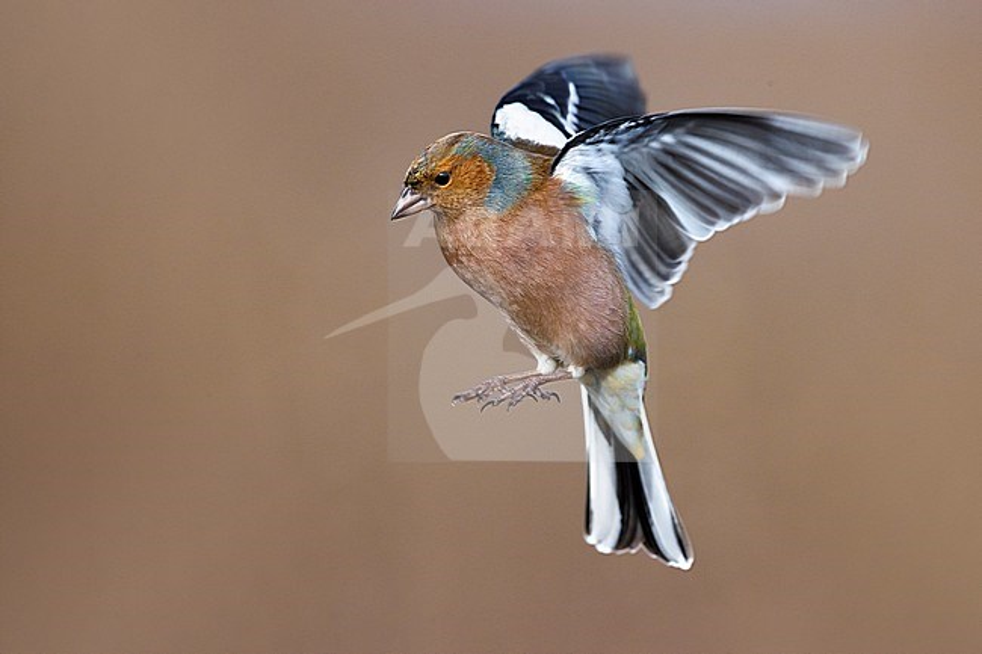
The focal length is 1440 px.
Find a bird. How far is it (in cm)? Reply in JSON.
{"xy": [605, 249], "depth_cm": 45.3}
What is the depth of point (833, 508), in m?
0.492
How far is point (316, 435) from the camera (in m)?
0.497
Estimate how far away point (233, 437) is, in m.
0.501
